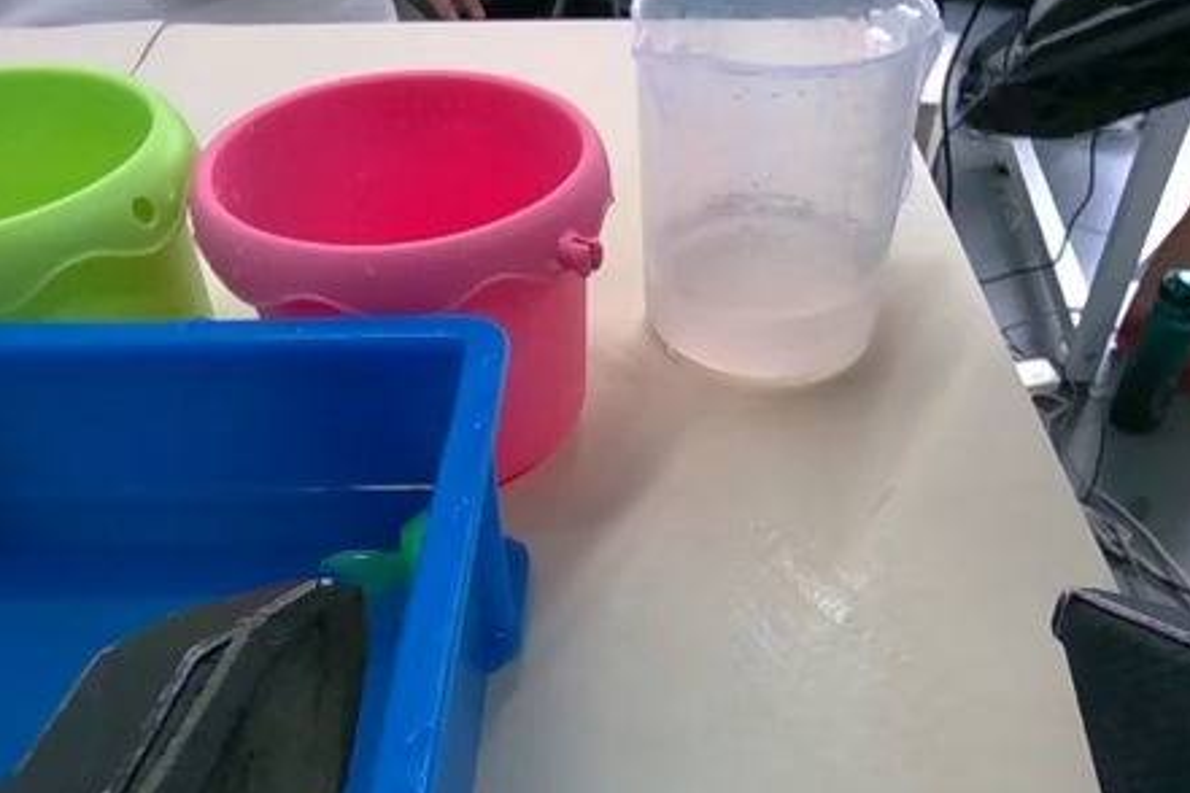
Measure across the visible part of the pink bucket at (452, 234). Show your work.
Physical size ≈ 12.1 cm
Endpoints: (266, 105), (583, 325)
Size in pixels = √((583 - 266)² + (325 - 105)²) = 386 px
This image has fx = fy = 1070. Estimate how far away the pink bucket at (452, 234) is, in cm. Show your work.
Depth = focal length × physical size / size in pixels = 1070 × 12.1 / 386 = 33.5 cm
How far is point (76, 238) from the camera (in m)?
0.288
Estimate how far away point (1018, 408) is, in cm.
38.5
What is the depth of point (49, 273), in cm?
28.7
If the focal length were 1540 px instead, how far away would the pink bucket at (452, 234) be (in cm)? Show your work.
Depth = focal length × physical size / size in pixels = 1540 × 12.1 / 386 = 48.3 cm
